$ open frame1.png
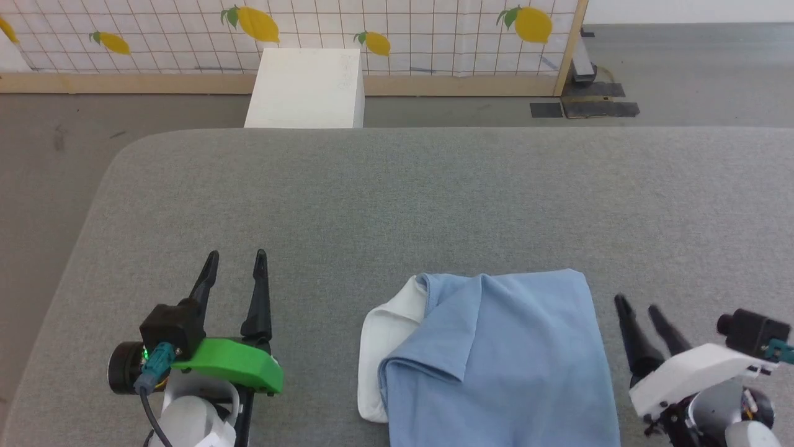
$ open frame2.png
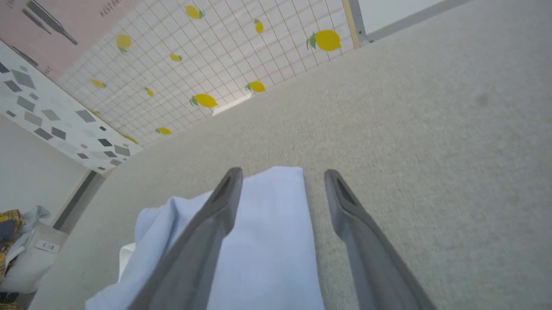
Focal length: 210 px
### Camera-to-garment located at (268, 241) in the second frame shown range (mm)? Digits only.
172

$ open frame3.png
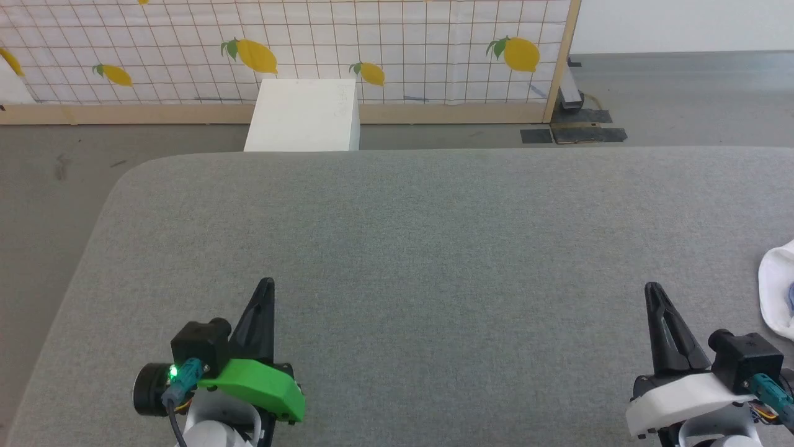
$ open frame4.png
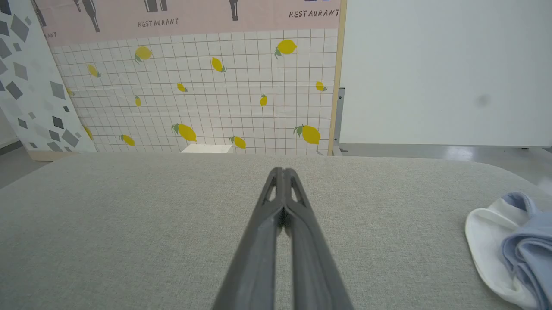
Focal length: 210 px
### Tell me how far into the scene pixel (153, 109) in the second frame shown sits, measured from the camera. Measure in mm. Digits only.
1055

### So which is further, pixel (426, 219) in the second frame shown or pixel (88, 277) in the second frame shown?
pixel (88, 277) in the second frame shown

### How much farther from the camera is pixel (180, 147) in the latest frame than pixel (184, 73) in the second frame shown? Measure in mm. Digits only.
169

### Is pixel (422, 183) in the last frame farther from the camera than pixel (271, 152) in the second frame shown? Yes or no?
yes

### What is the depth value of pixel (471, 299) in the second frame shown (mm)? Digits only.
114

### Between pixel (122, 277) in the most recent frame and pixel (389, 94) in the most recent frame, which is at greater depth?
pixel (389, 94) in the most recent frame

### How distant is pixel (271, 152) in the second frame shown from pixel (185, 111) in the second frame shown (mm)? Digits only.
930

